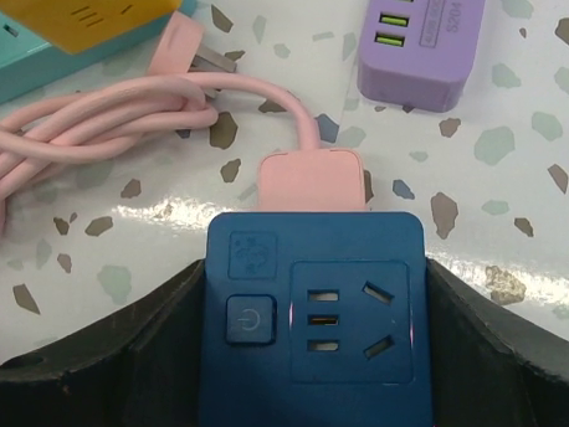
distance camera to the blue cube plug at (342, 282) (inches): 5
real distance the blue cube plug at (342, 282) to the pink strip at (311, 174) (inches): 3
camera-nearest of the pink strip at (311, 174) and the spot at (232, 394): spot at (232, 394)
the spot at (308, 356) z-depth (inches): 5
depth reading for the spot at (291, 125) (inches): 9
